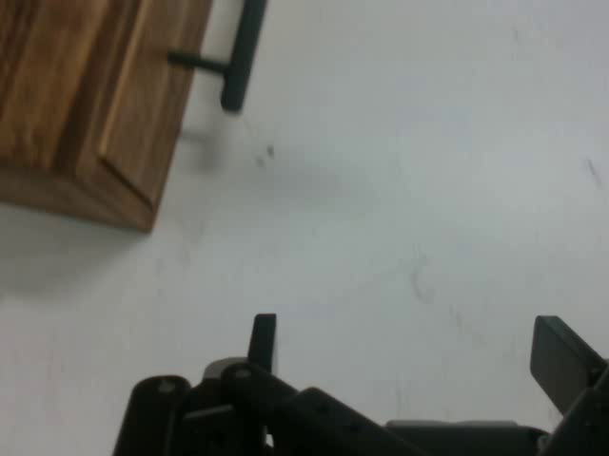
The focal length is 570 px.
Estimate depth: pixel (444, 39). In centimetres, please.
46.8 cm
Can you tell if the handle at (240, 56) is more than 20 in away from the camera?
No
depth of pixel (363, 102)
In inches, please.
18.0 in
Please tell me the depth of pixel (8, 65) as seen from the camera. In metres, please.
0.309 m
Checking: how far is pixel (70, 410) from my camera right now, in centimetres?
40.9 cm
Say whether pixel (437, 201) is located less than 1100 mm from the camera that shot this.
Yes
